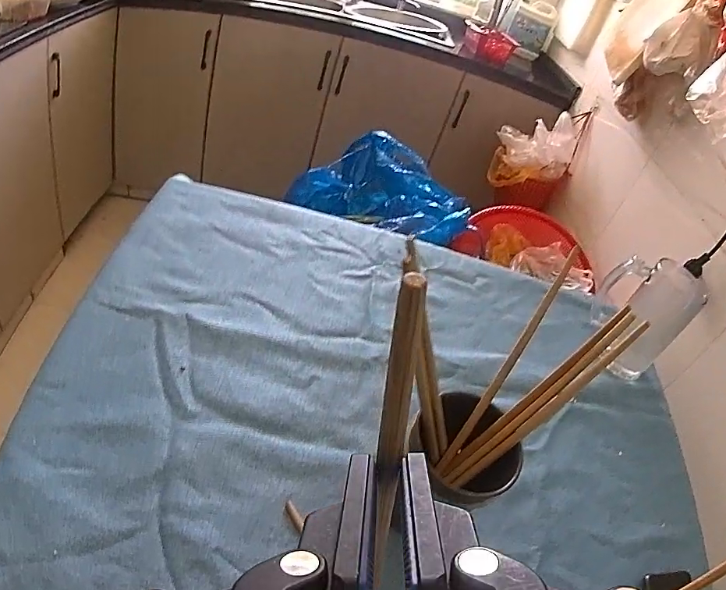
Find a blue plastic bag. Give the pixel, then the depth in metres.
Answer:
(377, 191), 0.932 metres

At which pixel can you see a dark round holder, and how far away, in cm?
[503, 469], 30.8 cm

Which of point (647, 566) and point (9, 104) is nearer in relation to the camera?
point (647, 566)

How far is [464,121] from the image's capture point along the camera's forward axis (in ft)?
4.553

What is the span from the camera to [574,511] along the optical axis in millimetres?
392

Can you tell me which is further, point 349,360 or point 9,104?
point 9,104

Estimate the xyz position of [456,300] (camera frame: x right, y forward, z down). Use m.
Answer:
(0.111, 0.562, 0.006)

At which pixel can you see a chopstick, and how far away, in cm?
(402, 363), 12.7 cm

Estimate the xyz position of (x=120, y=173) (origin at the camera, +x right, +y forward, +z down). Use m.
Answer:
(-0.901, 1.587, -0.467)

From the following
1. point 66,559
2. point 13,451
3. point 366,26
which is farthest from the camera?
point 366,26

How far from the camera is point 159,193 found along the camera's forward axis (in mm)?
555

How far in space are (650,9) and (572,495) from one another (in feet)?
3.328

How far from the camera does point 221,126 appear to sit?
57.12 inches

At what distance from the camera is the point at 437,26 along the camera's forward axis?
1.437m

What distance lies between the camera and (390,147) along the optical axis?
95.6cm

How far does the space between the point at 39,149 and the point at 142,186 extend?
0.586 metres

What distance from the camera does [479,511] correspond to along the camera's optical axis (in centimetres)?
37.3

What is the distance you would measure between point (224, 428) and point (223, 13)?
1.287 metres

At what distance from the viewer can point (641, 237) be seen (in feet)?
2.848

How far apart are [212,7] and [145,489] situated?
135.5 cm
